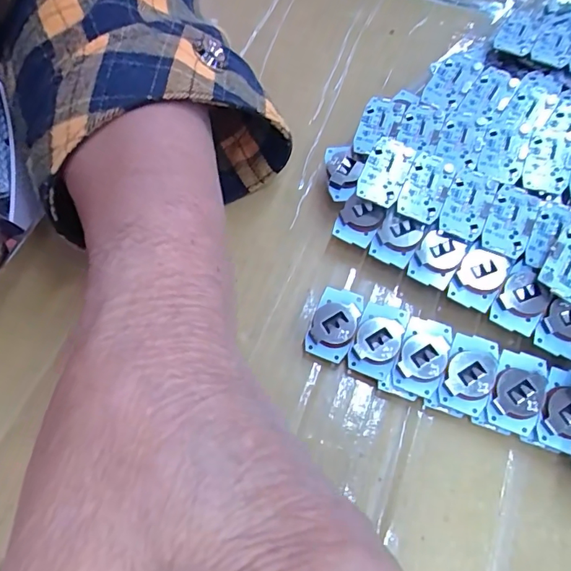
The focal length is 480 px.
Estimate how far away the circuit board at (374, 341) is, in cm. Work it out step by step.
Opposite edges: (389, 305), (365, 376)
Physical span ≈ 2.9 cm
Apparent span = √((389 − 365)² + (376 − 305)²) = 75 px
Depth = focal length × physical span / apparent span = 480 × 2.9 / 75 = 18.6 cm
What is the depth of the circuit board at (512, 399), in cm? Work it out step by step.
Opposite edges: (532, 355), (509, 434)
Physical span ≈ 3.0 cm
Apparent span = √((532 − 509)² + (434 − 355)²) = 82 px
Depth = focal length × physical span / apparent span = 480 × 3.0 / 82 = 17.6 cm
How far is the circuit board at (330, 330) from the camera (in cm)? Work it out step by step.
Opposite edges: (347, 290), (321, 359)
Physical span ≈ 3.0 cm
Apparent span = √((347 − 321)² + (359 − 290)²) = 74 px
Depth = focal length × physical span / apparent span = 480 × 3.0 / 74 = 19.5 cm
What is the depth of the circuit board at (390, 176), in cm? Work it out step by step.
Opposite edges: (399, 141), (372, 202)
Physical span ≈ 2.8 cm
Apparent span = √((399 − 372)² + (202 − 141)²) = 67 px
Depth = focal length × physical span / apparent span = 480 × 2.8 / 67 = 20.1 cm
